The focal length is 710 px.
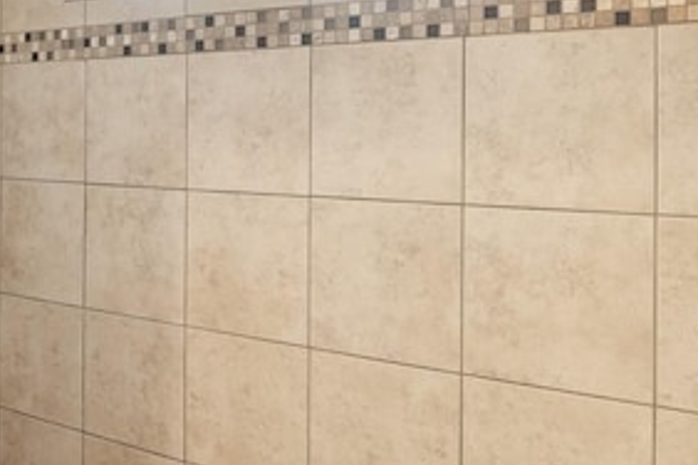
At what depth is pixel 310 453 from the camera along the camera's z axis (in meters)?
1.68

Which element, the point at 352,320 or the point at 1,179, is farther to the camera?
the point at 1,179

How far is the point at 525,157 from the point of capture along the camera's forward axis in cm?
140

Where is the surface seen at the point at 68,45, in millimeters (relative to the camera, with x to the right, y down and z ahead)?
(-777, -513, 1827)

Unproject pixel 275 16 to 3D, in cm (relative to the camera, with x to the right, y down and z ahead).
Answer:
(-17, -50, 157)

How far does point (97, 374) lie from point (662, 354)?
135 cm

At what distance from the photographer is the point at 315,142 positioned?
61.7 inches

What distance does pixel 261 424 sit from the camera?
172cm

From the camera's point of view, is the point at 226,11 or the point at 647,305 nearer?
the point at 647,305

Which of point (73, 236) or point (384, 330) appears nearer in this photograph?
point (384, 330)

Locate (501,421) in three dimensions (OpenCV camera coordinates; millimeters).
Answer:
(290, 359, 1501)

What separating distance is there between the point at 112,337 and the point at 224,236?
1.48 feet

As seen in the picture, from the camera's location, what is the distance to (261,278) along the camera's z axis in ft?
5.48

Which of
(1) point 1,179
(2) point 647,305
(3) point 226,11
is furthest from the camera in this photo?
(1) point 1,179

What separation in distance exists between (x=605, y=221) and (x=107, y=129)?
1.21m

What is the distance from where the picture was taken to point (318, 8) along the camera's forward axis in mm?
1524

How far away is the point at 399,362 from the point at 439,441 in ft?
0.56

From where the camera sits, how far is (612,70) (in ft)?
4.36

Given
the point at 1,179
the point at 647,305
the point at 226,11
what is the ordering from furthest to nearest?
the point at 1,179 > the point at 226,11 > the point at 647,305

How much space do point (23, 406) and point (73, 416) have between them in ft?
0.63

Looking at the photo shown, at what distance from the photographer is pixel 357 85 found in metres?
1.51

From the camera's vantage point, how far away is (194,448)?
1.81m

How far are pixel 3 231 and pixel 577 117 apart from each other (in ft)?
5.20
